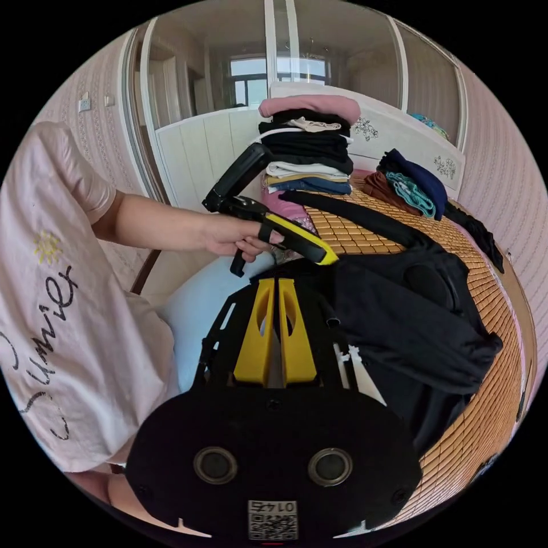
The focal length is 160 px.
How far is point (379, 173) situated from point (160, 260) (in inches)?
68.60

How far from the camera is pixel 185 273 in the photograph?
115.9 cm

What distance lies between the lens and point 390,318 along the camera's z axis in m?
0.224

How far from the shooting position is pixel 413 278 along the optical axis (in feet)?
0.874

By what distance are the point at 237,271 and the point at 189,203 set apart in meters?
1.206

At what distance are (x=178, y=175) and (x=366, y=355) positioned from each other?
1409 millimetres

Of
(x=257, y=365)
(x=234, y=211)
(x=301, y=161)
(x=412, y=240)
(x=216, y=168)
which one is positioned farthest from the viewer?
(x=216, y=168)

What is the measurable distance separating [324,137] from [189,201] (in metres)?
1.112

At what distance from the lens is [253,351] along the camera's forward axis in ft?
0.222

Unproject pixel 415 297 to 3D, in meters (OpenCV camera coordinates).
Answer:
(0.268, 0.036, 0.229)

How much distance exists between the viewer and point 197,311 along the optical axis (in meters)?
0.330

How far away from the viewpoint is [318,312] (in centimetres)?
8.6

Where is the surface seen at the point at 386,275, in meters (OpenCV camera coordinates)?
(0.236, -0.006, 0.285)

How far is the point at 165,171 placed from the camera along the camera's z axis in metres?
0.862

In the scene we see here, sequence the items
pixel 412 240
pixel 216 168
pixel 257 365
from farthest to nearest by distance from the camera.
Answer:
pixel 216 168 > pixel 412 240 > pixel 257 365

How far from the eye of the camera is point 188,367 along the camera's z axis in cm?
29.7

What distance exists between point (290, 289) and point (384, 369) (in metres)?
0.217

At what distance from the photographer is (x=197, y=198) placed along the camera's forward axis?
1.105 meters

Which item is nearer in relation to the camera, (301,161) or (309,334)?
(309,334)

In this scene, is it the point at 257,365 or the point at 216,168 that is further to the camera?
the point at 216,168

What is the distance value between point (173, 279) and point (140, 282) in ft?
1.159

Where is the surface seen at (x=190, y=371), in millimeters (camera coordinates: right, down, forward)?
(-184, 209, 298)

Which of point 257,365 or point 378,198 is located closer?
point 257,365
